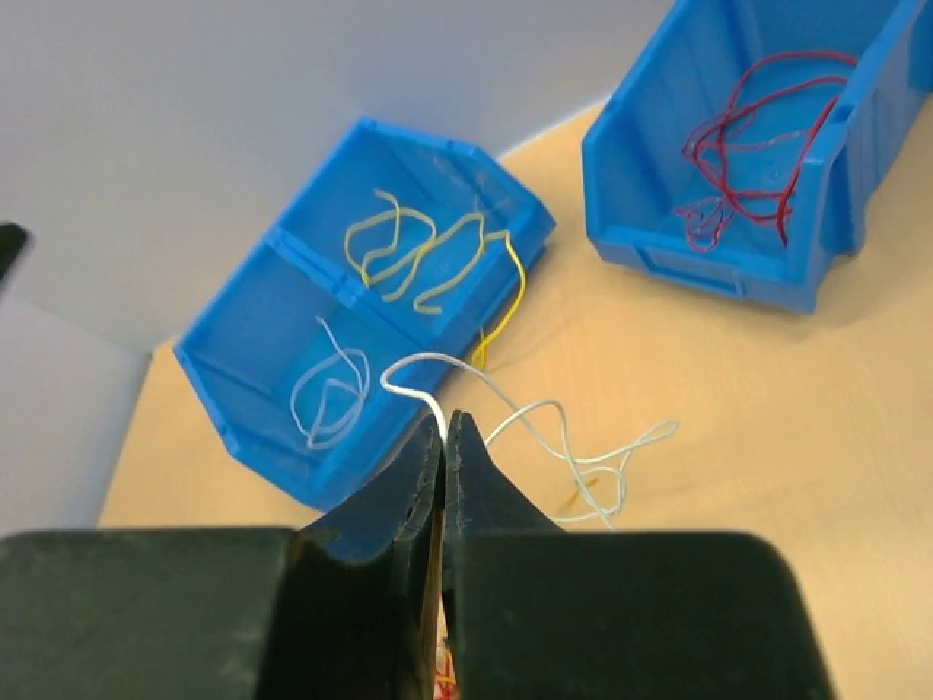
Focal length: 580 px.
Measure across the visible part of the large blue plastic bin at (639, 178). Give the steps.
Actual size ≈ 19.5 cm
Edges: (583, 156), (895, 156)
Apparent size = 895 − 583 = 312 px
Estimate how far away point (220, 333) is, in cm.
57.3
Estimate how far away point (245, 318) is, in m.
0.583
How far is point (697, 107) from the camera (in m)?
0.429
